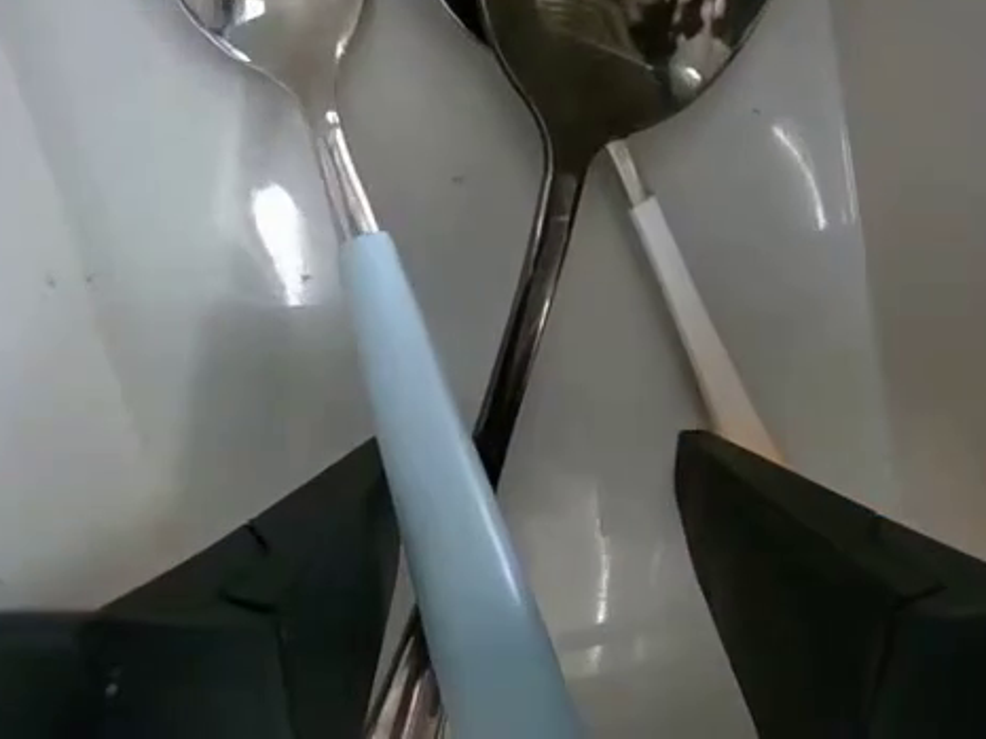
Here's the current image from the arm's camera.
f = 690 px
* **the light-blue handle near (398, 380) range from camera:** 8.6 centimeters.
* **the white-handled spoon near (684, 295) ahead of fingertips along the gripper's pointing direction:** 0.7 centimeters.
* **the white-handled spoon near (684, 295) left/right of gripper:** Right.
* **TCP lateral offset to the white bin near (7, 295):** Left: 8.0 centimeters.
* **alignment offset from the gripper axis to the dark metal spoon near (544, 253):** Left: 0.2 centimeters, up: 3.4 centimeters.
